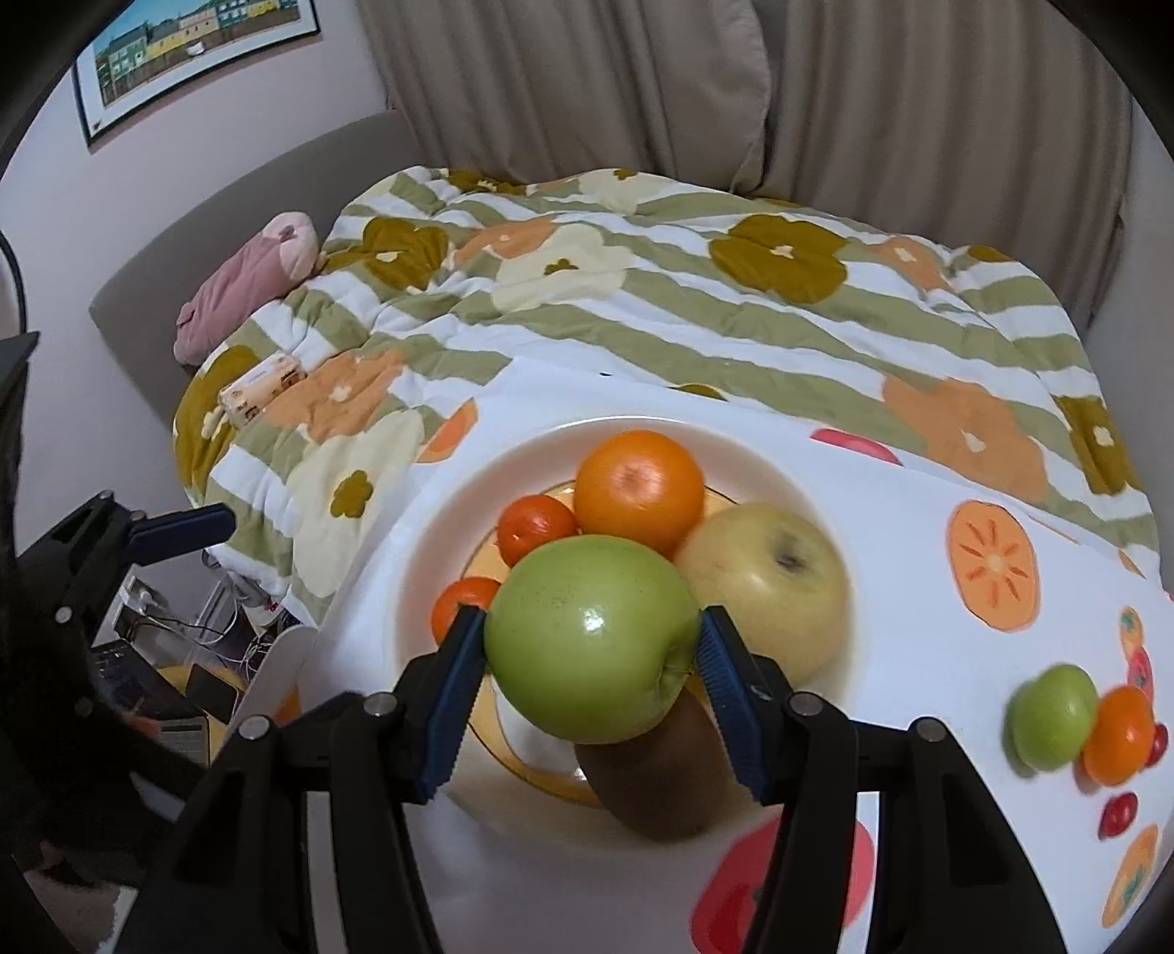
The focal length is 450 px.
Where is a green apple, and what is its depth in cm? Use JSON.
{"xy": [593, 627], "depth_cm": 9.2}
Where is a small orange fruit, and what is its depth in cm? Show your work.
Position in the image: (637, 488)
Edge pixels: (578, 469), (703, 506)
Size in the image = sqrt((703 - 578)^2 + (506 - 469)^2) = 130 px
Physical size ≈ 5.5 cm
Distance from the camera = focal length * physical size / size in the image = 450 * 5.5 / 130 = 19.0 cm
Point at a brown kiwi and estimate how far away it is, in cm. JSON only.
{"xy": [666, 780], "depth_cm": 12.1}
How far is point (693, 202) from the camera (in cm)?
79.5
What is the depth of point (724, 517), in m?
0.151
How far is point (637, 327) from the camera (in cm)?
62.2
